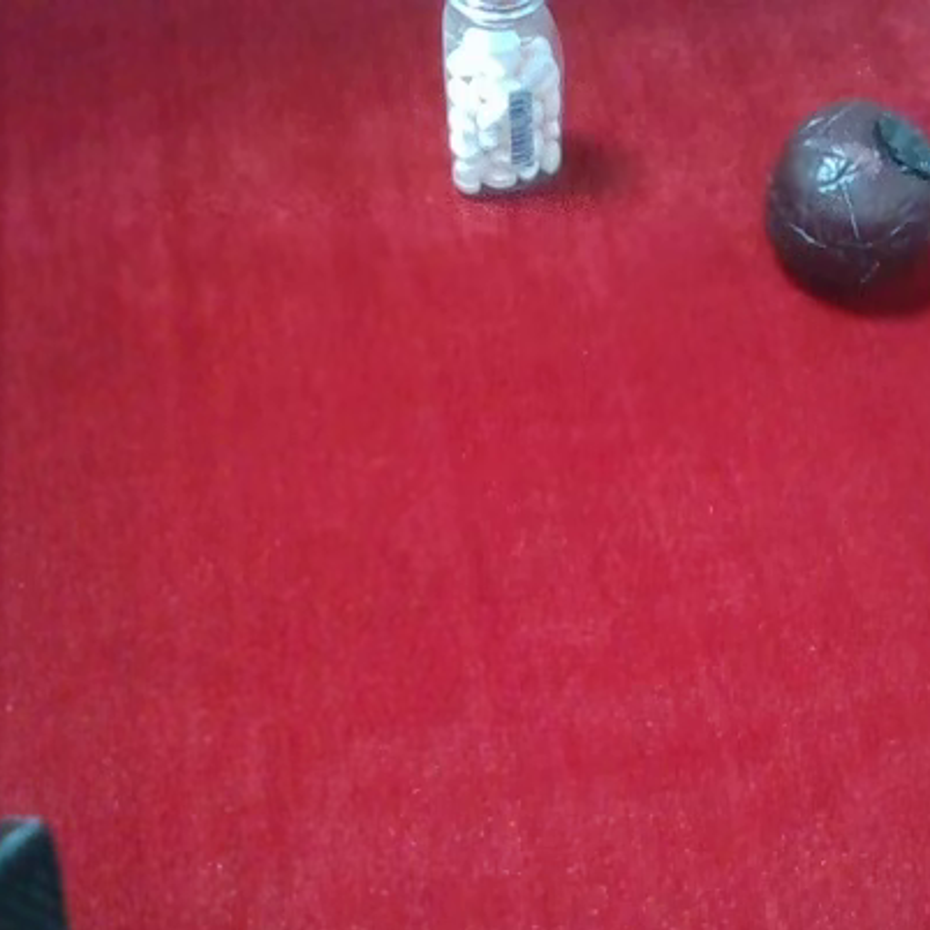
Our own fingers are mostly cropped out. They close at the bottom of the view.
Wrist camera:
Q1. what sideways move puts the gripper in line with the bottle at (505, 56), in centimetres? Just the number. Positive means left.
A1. 3

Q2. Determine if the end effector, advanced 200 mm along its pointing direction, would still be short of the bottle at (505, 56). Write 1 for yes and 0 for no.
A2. 1

